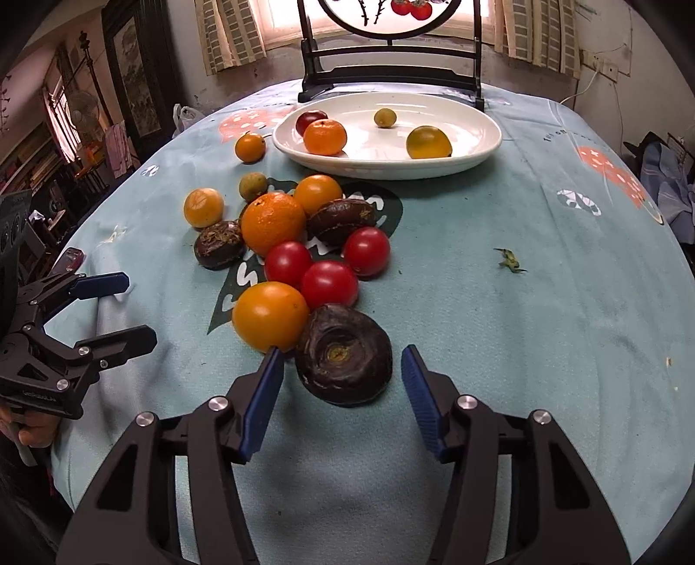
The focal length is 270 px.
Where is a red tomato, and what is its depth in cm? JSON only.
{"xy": [329, 281], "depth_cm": 13.6}
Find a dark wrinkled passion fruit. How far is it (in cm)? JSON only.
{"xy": [218, 244], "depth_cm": 17.5}
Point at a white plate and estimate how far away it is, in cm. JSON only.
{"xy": [372, 154], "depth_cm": 24.9}
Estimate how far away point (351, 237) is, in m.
0.15
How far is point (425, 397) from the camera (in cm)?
8.1
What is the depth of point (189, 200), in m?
0.20
